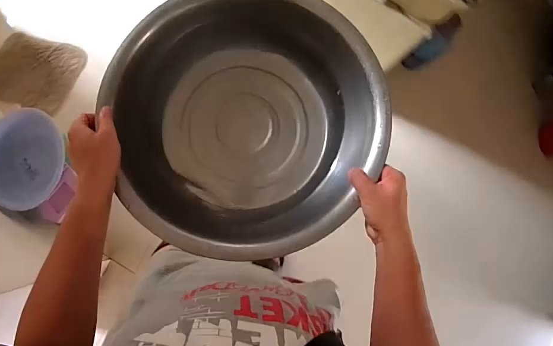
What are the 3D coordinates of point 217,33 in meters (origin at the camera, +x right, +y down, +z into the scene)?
(-0.088, -0.212, 0.524)

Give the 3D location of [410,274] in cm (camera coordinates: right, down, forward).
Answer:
(16.5, 12.3, 41.5)

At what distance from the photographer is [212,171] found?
58.4 cm

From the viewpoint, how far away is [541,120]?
5.642 feet

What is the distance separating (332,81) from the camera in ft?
1.952

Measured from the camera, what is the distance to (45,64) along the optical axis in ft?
4.158

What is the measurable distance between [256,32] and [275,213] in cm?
28.2

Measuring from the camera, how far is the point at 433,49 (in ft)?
4.721

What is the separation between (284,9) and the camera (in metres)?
0.518

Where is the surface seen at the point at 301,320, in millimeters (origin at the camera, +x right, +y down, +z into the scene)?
(28, 154, 360)

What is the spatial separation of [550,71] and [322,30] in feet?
6.553

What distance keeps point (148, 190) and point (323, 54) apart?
14.11 inches

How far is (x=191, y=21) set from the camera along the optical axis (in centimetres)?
50.3

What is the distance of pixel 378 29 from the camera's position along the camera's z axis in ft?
3.450

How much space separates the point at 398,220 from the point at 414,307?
0.112m

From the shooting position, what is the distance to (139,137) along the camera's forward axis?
0.584m
